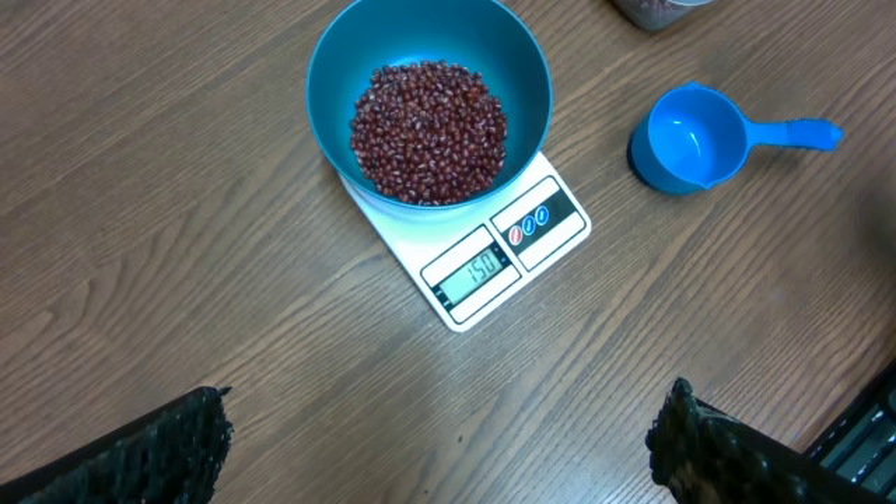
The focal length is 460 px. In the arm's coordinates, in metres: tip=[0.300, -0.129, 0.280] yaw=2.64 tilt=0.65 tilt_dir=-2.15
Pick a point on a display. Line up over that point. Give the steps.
Display: pixel (483, 266)
Where the gripper would land: (425, 359)
Gap right in the picture ≈ 0.046 m
Gap up in the picture ≈ 0.076 m
Picture right, in the arm's axes = (cos(yaw), sin(yaw)) = (cos(2.64), sin(2.64)) = (-0.877, 0.481)
Picture up, in the arm's axes = (-sin(yaw), cos(yaw)) = (-0.481, -0.877)
Move = gap right · picture right + gap up · picture up = 0.046 · (-0.877, 0.481) + 0.076 · (-0.481, -0.877) = (-0.077, -0.045) m
New position = tip + move = (0.300, -0.129) + (-0.077, -0.045) = (0.223, -0.174) m
Length of the move = √((-0.077)² + (-0.045)²) = 0.089 m
Already lined up (within 0.02 m)? 0.089 ≥ 0.02, so no
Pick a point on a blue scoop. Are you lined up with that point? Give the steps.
Blue scoop: pixel (695, 139)
Where the gripper would land: (425, 359)
Gap right in the picture ≈ 0.243 m
Gap up in the picture ≈ 0.199 m
Picture right, in the arm's axes = (cos(yaw), sin(yaw)) = (cos(2.64), sin(2.64)) = (-0.877, 0.481)
Picture up, in the arm's axes = (-sin(yaw), cos(yaw)) = (-0.481, -0.877)
Move = gap right · picture right + gap up · picture up = 0.243 · (-0.877, 0.481) + 0.199 · (-0.481, -0.877) = (-0.309, -0.058) m
New position = tip + move = (0.300, -0.129) + (-0.309, -0.058) = (-0.009, -0.187) m
Length of the move = √((-0.309)² + (-0.058)²) = 0.314 m
Lined up (within 0.02 m)? 0.314 ≥ 0.02, so no
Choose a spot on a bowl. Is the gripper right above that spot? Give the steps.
Bowl: pixel (387, 32)
Where the gripper would land: (425, 359)
Gap right in the picture ≈ -0.036 m
Gap up in the picture ≈ 0.246 m
Picture right, in the arm's axes = (cos(yaw), sin(yaw)) = (cos(2.64), sin(2.64)) = (-0.877, 0.481)
Picture up, in the arm's axes = (-sin(yaw), cos(yaw)) = (-0.481, -0.877)
Move = gap right · picture right + gap up · picture up = -0.036 · (-0.877, 0.481) + 0.246 · (-0.481, -0.877) = (-0.087, -0.233) m
New position = tip + move = (0.300, -0.129) + (-0.087, -0.233) = (0.213, -0.362) m
Length of the move = √((-0.087)² + (-0.233)²) = 0.249 m
Lined up (within 0.02 m)? 0.249 ≥ 0.02, so no
